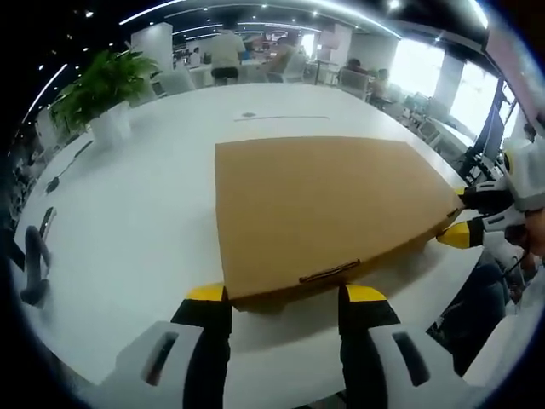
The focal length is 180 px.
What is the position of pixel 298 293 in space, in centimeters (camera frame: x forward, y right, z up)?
(10.4, 1.0, -5.4)

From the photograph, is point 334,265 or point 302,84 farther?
point 302,84

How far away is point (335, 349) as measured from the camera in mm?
131

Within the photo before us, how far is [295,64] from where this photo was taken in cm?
200.4

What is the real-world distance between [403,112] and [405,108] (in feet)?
0.692

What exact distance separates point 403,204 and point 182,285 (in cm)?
23.9

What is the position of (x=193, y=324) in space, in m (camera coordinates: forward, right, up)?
(0.063, -0.041, -0.054)

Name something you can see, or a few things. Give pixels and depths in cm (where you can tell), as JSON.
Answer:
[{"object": "white table", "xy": [128, 214], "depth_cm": 21.1}, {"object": "closed brown cardboard shoe box", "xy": [324, 204], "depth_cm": 13.2}, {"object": "potted plant", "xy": [102, 86]}]

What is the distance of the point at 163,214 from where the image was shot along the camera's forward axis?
0.219 metres

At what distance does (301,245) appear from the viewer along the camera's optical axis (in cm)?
10.9

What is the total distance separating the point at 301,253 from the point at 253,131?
1.196 ft

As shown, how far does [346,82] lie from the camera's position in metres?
2.291

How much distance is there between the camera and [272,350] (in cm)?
12.9

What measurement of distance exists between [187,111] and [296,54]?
2337 millimetres

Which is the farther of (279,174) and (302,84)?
(302,84)

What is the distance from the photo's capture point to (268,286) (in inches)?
3.57

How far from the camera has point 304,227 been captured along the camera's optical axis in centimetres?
11.8

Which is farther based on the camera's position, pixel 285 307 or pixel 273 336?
pixel 285 307
